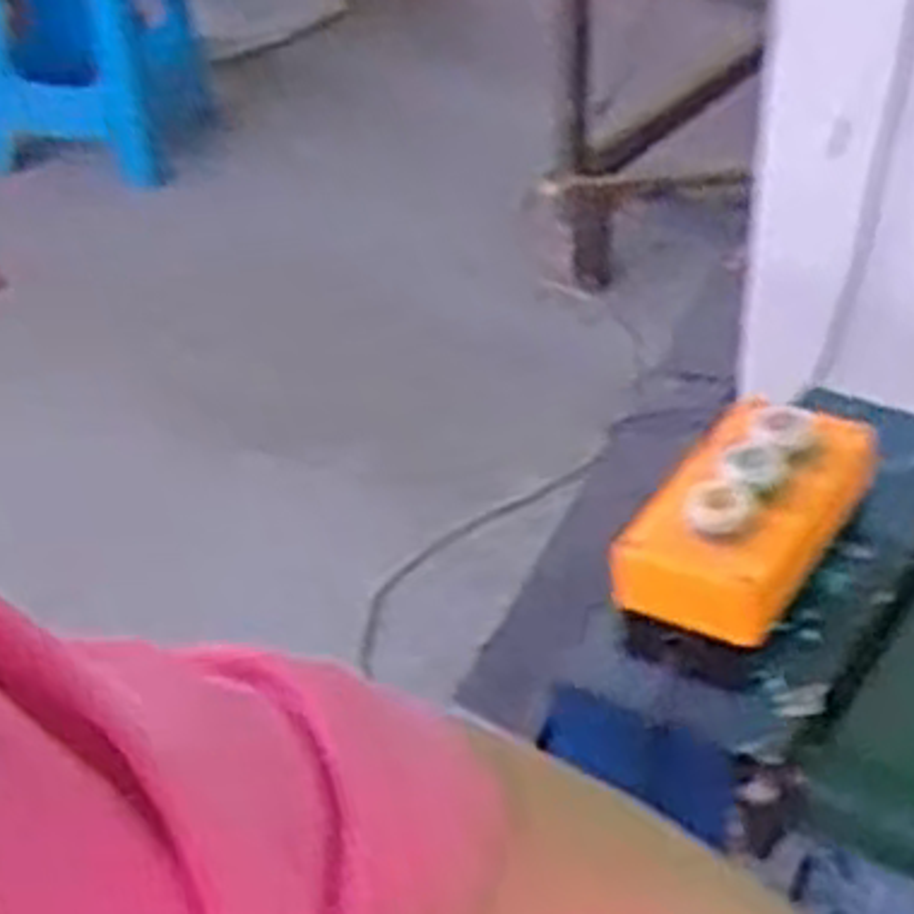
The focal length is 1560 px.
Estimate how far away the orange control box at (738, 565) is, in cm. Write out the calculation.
Edges: (817, 412), (669, 626)
Actual span ≈ 12.7 cm
Apparent span = √((817 - 669)² + (626 - 412)²) = 260 px
Depth = focal length · actual span / apparent span = 1560 · 12.7 / 260 = 76.2 cm
